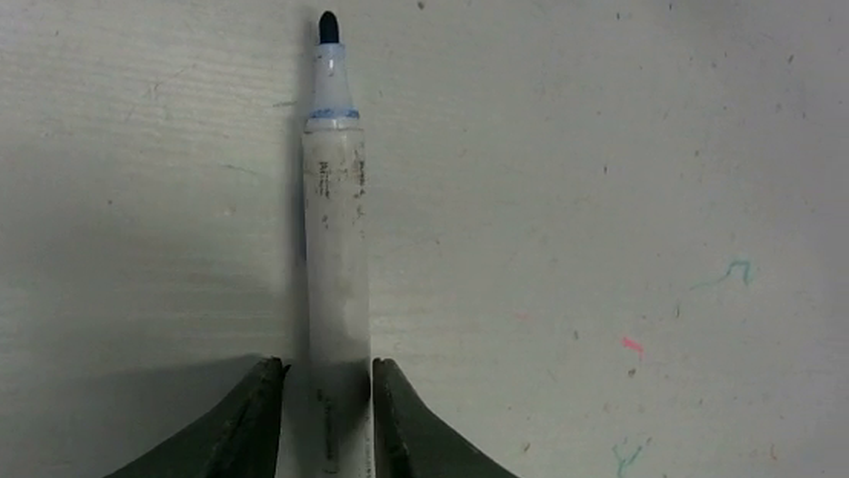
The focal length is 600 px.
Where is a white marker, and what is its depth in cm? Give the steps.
Location: (333, 140)
Edges: (308, 292), (367, 290)
Size in the image = sqrt((367 - 308)**2 + (292 - 290)**2) = 59 px
Real size ~ 1.2 cm
Depth = focal length * real size / size in the image = 600 * 1.2 / 59 = 12.2 cm
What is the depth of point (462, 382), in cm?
17.9
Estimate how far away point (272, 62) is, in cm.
13.9
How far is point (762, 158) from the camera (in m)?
0.225
